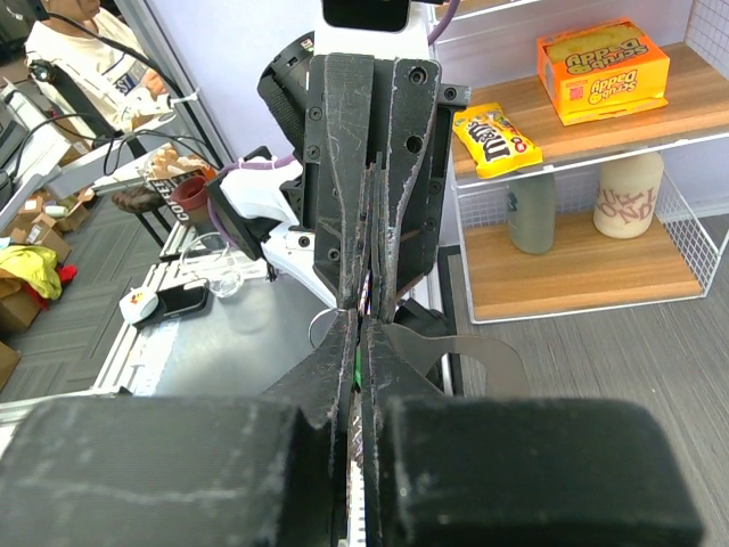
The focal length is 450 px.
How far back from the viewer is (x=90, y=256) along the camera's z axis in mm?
2540

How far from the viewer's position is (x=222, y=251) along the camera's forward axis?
88.2 centimetres

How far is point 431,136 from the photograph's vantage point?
196 mm

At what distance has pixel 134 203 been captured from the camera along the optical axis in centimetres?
145.0

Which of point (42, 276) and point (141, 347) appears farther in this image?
point (42, 276)

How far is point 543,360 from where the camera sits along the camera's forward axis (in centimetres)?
56.9

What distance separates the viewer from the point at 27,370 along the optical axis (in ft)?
6.599

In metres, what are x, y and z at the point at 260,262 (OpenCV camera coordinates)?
(-0.200, -0.020, 0.843)

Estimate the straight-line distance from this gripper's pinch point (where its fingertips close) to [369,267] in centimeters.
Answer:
2.1

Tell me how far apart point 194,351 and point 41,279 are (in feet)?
6.672

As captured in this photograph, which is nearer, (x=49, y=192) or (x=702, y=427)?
(x=702, y=427)

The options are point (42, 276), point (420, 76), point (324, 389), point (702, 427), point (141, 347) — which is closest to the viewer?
point (324, 389)

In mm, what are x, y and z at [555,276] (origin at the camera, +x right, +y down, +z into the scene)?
(271, 5, 637)

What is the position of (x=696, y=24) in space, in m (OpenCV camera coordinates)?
(0.377, -0.283, 0.504)

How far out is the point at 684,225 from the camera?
1.946 ft

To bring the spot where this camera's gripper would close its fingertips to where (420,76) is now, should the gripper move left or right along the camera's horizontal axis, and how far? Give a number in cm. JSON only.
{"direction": "right", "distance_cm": 2.6}

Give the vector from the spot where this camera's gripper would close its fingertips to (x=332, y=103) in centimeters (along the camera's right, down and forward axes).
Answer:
(-1.1, -8.8, 3.5)

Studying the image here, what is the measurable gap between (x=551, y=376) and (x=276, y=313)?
43.2cm

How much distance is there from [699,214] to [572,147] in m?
0.371

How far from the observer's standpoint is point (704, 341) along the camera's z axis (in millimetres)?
531

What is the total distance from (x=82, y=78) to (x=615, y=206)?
46.22 inches

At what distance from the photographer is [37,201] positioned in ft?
9.290

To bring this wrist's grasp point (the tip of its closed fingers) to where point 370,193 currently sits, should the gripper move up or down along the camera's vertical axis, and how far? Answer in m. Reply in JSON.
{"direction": "up", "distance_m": 0.048}

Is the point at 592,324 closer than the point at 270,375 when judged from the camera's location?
Yes

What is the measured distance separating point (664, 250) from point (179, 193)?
32.64 inches

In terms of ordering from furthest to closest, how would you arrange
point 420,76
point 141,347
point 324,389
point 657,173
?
point 141,347
point 657,173
point 420,76
point 324,389
